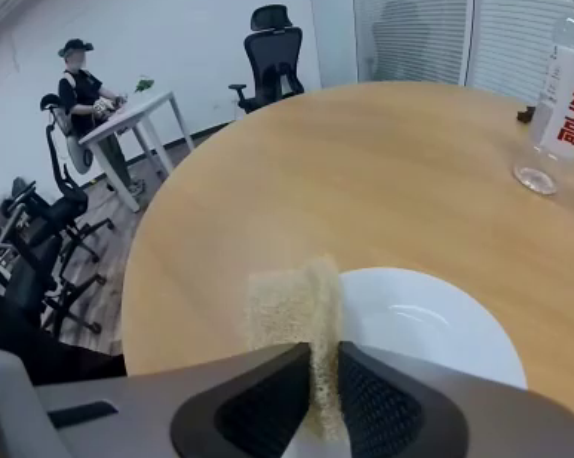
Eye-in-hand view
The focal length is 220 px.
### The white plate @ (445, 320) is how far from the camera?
~11.0 centimeters

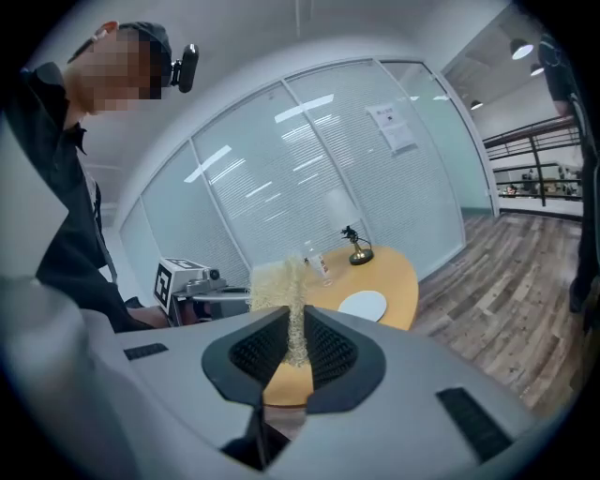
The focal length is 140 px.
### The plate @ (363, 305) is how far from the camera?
~40.7 centimeters

